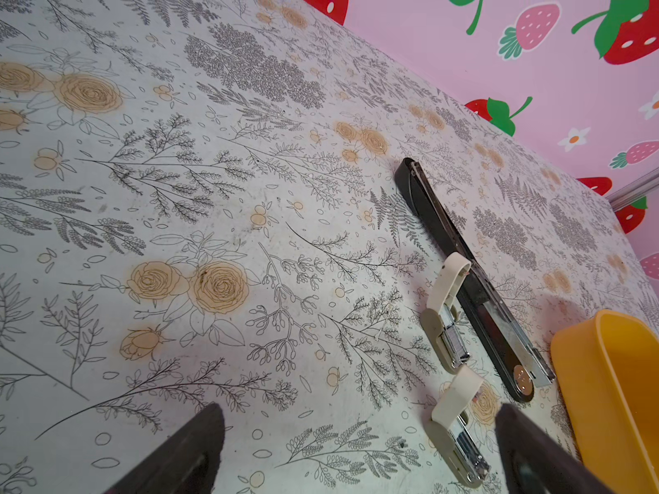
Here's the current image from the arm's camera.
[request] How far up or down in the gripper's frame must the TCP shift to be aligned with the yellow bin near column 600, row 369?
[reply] 14 cm down
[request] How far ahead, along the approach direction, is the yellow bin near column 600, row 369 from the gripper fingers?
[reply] 15 cm
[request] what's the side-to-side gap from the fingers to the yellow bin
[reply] 25 cm to the right
